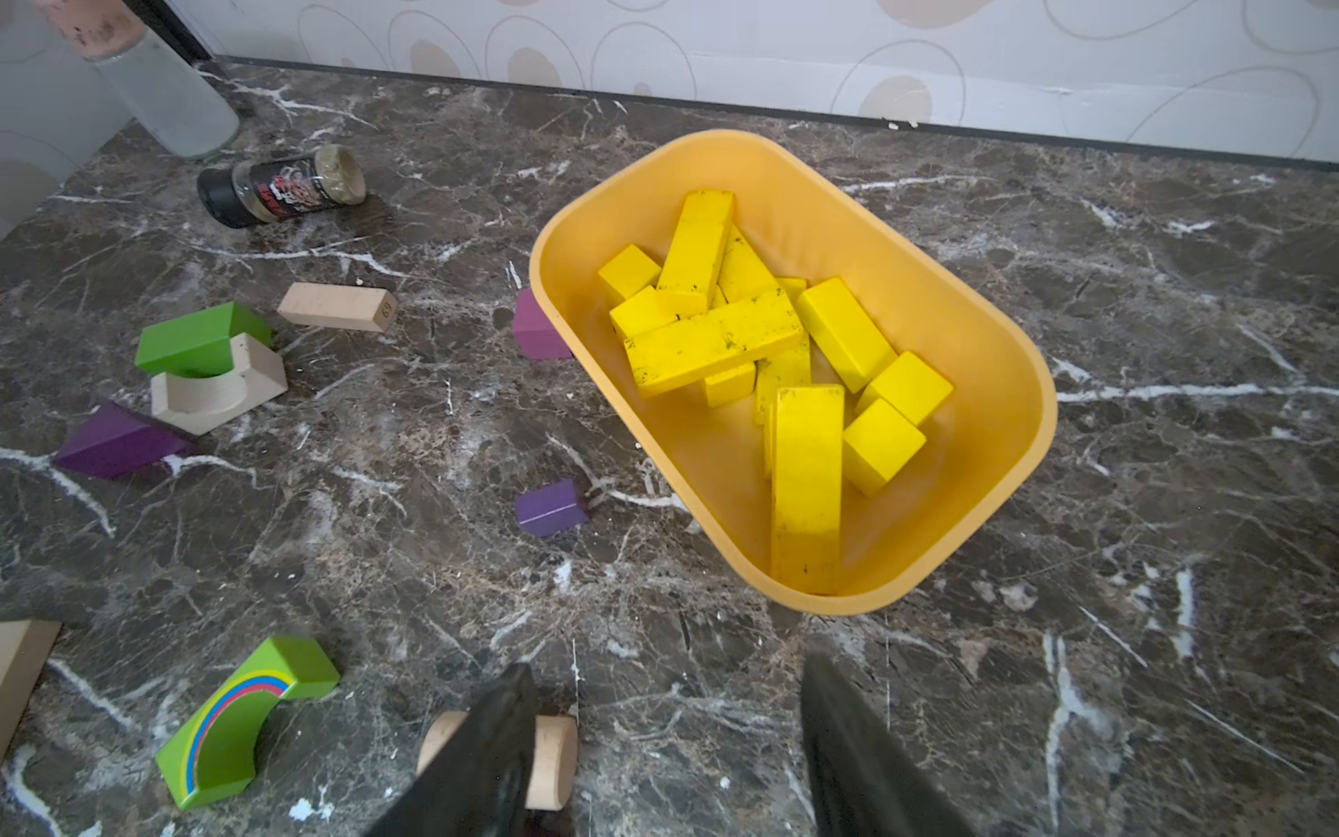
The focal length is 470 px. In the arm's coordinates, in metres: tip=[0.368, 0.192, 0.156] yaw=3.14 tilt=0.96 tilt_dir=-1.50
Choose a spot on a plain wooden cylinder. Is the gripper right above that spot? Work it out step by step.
Plain wooden cylinder: at (555, 727)
Spot straight below the gripper: (697, 684)
Error right in the picture ≈ -0.059 m
Error up in the picture ≈ -0.015 m
Picture right, in the arm's axes = (cos(yaw), sin(yaw)) = (cos(3.14), sin(3.14)) = (-1.000, 0.002)
Picture up, in the arm's axes = (-sin(yaw), cos(yaw)) = (-0.002, -1.000)
Move = error right * picture right + error up * picture up = -0.059 * (-1.000, 0.002) + (-0.015) * (-0.002, -1.000) = (0.059, 0.015) m
New position = tip + move = (0.368, 0.192) + (0.059, 0.015) = (0.427, 0.207) m
Distance to move = sqrt(0.059^2 + 0.015^2) = 0.061 m
Lined up (within 0.02 m)? 0.061 >= 0.02, so no
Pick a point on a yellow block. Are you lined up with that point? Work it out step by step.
Yellow block: at (834, 318)
Spot straight below the gripper: (697, 684)
Error right in the picture ≈ 0.082 m
Error up in the picture ≈ 0.170 m
Picture right, in the arm's axes = (cos(yaw), sin(yaw)) = (cos(3.14), sin(3.14)) = (-1.000, 0.002)
Picture up, in the arm's axes = (-sin(yaw), cos(yaw)) = (-0.002, -1.000)
Move = error right * picture right + error up * picture up = 0.082 * (-1.000, 0.002) + 0.170 * (-0.002, -1.000) = (-0.082, -0.170) m
New position = tip + move = (0.368, 0.192) + (-0.082, -0.170) = (0.286, 0.022) m
Distance to move = sqrt((-0.082)^2 + (-0.170)^2) = 0.189 m
Lined up (within 0.02 m)? 0.189 >= 0.02, so no
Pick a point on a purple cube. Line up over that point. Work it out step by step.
Purple cube: at (551, 510)
Spot straight below the gripper: (697, 684)
Error right in the picture ≈ -0.069 m
Error up in the picture ≈ 0.070 m
Picture right, in the arm's axes = (cos(yaw), sin(yaw)) = (cos(3.14), sin(3.14)) = (-1.000, 0.002)
Picture up, in the arm's axes = (-sin(yaw), cos(yaw)) = (-0.002, -1.000)
Move = error right * picture right + error up * picture up = -0.069 * (-1.000, 0.002) + 0.070 * (-0.002, -1.000) = (0.069, -0.070) m
New position = tip + move = (0.368, 0.192) + (0.069, -0.070) = (0.437, 0.122) m
Distance to move = sqrt(0.069^2 + (-0.070)^2) = 0.098 m
Lined up to begin with (within 0.02 m)? 0.098 >= 0.02, so no
